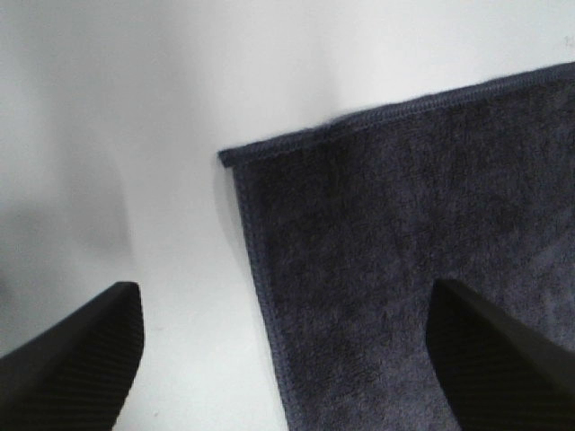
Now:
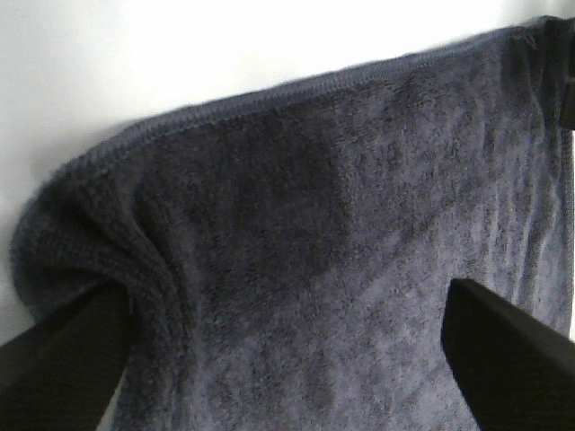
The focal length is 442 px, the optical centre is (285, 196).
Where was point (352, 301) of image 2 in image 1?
[529, 260]
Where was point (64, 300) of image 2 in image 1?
moved
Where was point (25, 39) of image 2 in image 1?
[348, 51]
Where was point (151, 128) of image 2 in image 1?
[406, 110]
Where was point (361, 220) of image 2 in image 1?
[542, 193]
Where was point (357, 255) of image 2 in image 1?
[536, 222]
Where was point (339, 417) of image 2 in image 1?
hidden
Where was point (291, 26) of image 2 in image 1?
[502, 38]
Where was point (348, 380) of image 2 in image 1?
hidden
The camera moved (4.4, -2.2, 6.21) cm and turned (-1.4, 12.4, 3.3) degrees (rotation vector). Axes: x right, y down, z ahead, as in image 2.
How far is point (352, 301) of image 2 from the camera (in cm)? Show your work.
In image 1: (529, 260)
Lens distortion: small
Without the rotation = (529, 260) rotated by (1.4, -12.4, -3.3) degrees = (418, 234)
Parallax in y = 234 - 301 = -67 px
Pixels from centre = 234 - 196 = 38 px
Depth = (focal length * move down - pixels from centre * move ahead) / parallax = (442 * (-2.2) - 38 * 6.21) / (-67) = (-972.4 - 235.98) / (-67) = -1208.38 / (-67) = 18.0 cm
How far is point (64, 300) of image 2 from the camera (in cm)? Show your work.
In image 1: it moved, so can't triangulate
Depth by eye: about 11.3 cm
